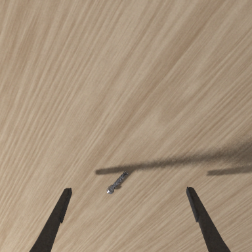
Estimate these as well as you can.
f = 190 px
Measured in 3D, the distance from the bolt at [117, 182] to the spot at pixel [187, 16] is 12 cm.
The photo places the bolt at [117, 182] at a depth of 15 cm.
The spot at pixel [9, 145] lies at roughly 14 cm from the camera.
